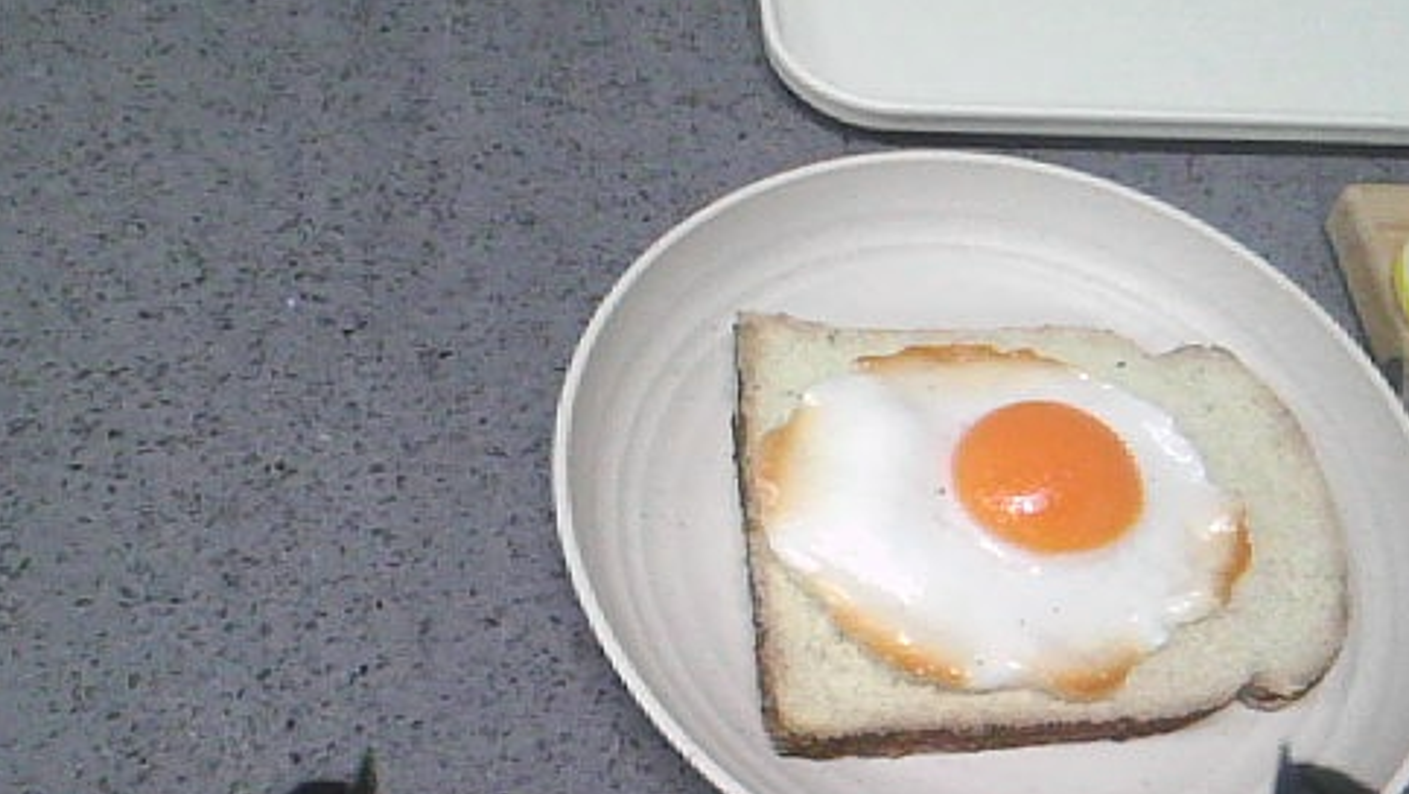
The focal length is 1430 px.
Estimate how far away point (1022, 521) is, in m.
0.303
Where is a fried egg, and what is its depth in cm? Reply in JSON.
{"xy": [1007, 523], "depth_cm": 30.2}
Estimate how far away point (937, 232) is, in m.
0.369
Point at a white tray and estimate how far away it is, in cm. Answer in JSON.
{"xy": [1320, 18], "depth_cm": 46.7}
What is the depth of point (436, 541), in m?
0.309
